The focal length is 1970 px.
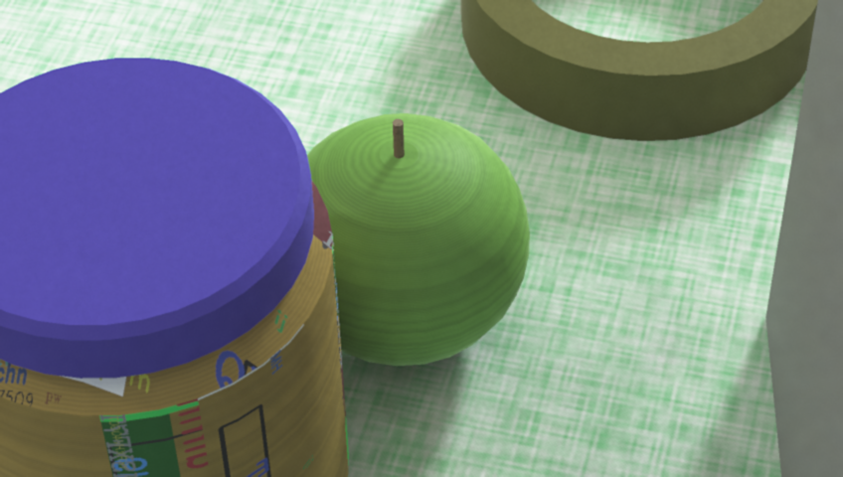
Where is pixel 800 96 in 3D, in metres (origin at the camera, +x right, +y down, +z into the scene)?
(0.106, -0.039, 0.549)

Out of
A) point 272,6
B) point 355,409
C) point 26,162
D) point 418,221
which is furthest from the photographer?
point 272,6

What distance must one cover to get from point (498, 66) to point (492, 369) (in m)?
0.10

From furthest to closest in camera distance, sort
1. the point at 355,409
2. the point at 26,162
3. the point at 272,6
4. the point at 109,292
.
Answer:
the point at 272,6 > the point at 355,409 > the point at 26,162 > the point at 109,292

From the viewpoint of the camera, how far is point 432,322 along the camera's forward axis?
17.80 inches

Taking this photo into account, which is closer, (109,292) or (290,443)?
(109,292)

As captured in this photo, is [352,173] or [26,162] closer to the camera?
[26,162]

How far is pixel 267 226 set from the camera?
0.38m

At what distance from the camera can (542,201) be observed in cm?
52.3

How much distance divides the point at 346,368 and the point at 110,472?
10.7 cm

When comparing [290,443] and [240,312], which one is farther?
[290,443]

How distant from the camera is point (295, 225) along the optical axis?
381 millimetres

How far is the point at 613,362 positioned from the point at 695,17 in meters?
0.13

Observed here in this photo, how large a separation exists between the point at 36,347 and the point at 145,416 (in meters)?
0.03

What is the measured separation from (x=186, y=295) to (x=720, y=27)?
25.1 cm

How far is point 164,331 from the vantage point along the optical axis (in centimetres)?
36.5

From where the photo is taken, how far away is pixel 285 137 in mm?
396

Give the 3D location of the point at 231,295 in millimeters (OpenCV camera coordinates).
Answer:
(-36, 11, 369)

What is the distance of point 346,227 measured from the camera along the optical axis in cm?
44.8

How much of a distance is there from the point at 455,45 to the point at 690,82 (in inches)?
3.01

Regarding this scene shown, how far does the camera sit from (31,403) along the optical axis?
375 mm

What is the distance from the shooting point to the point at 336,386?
423mm

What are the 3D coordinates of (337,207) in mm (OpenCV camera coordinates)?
(-19, -7, 450)
